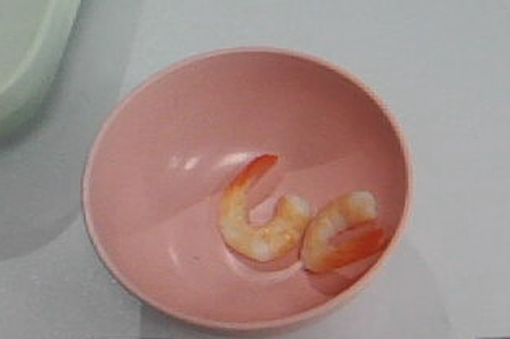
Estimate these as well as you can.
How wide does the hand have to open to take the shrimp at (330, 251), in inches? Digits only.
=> 1.5
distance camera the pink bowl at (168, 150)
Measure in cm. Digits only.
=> 36.6
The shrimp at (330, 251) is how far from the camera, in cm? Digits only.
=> 35.5
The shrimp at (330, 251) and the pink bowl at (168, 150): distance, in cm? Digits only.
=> 8.8
